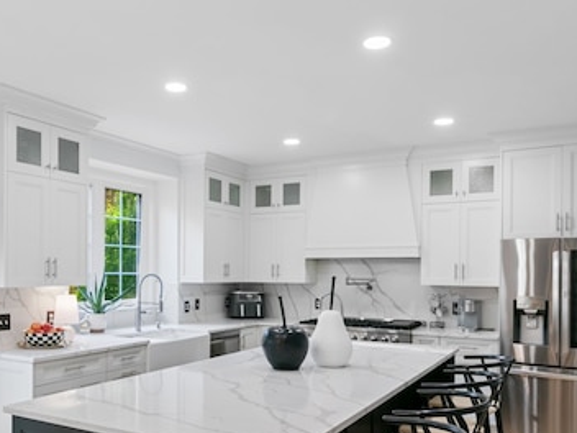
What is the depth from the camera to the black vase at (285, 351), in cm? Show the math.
Edges: (261, 346), (309, 346)
Physical span across the line of sight ≈ 24.8 cm
Span in pixels = 309 - 261 = 48 px
Focal length ≈ 600 px
Depth = focal length * physical span / span in pixels = 600 * 24.8 / 48 = 310.0 cm
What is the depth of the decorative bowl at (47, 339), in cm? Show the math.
Edges: (23, 341), (65, 338)
Physical span across the line of sight ≈ 29.8 cm
Span in pixels = sqrt((65 - 23)^2 + (341 - 338)^2) = 42 px
Depth = focal length * physical span / span in pixels = 600 * 29.8 / 42 = 425.7 cm
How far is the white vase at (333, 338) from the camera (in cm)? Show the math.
Edges: (331, 309), (331, 368)
Physical span across the line of sight ≈ 32.4 cm
Span in pixels = 368 - 309 = 59 px
Depth = focal length * physical span / span in pixels = 600 * 32.4 / 59 = 329.5 cm
